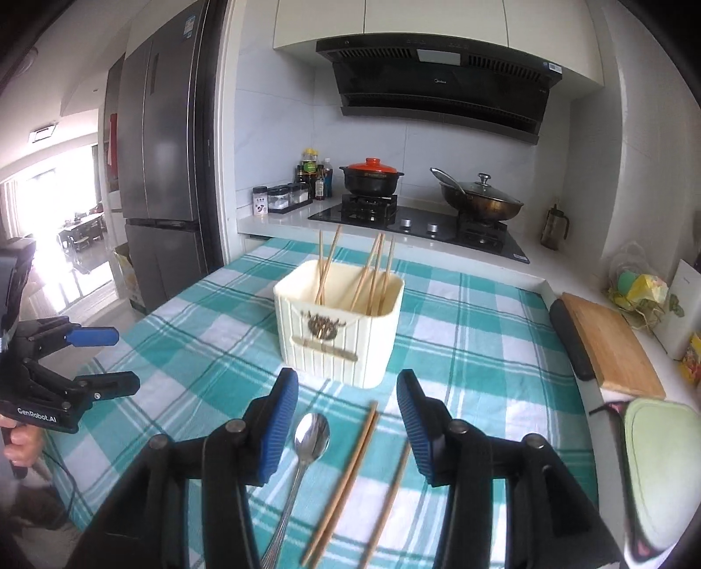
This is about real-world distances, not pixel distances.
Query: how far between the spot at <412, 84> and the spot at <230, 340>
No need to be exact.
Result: 44 in
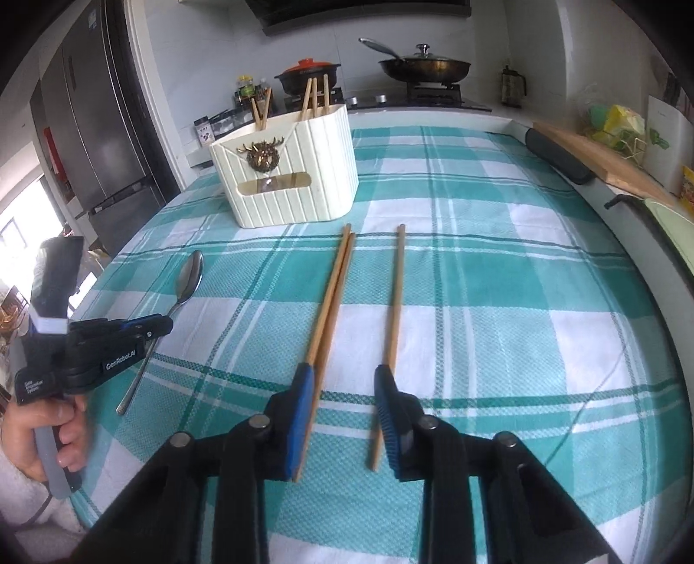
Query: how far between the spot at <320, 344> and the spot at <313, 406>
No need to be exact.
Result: 2 in
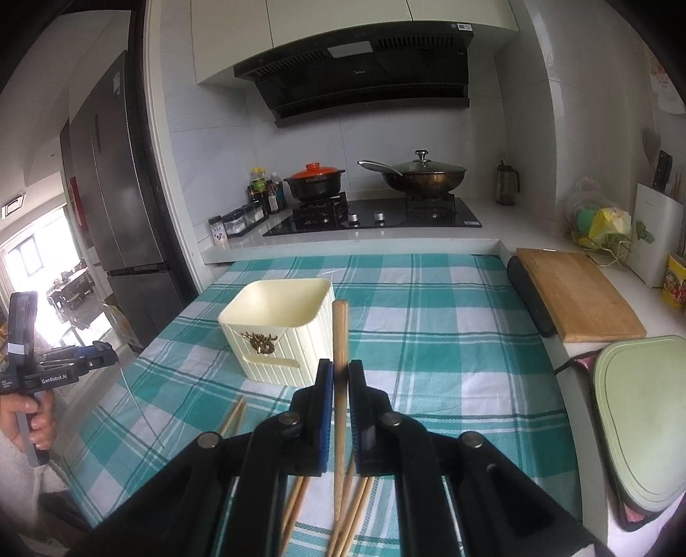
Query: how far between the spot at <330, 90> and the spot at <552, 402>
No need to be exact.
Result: 48 in
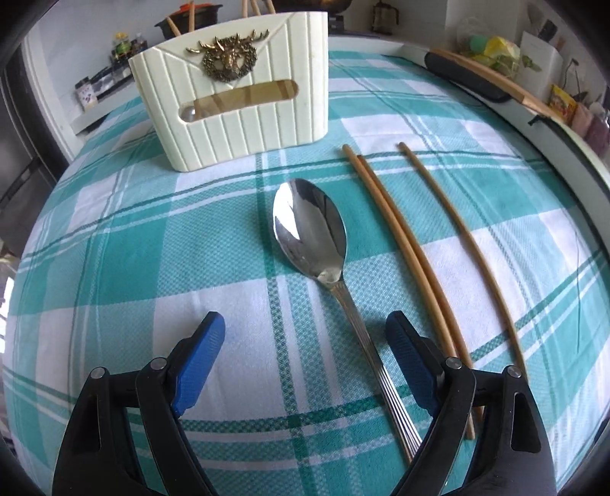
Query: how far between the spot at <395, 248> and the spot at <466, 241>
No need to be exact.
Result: 2 in
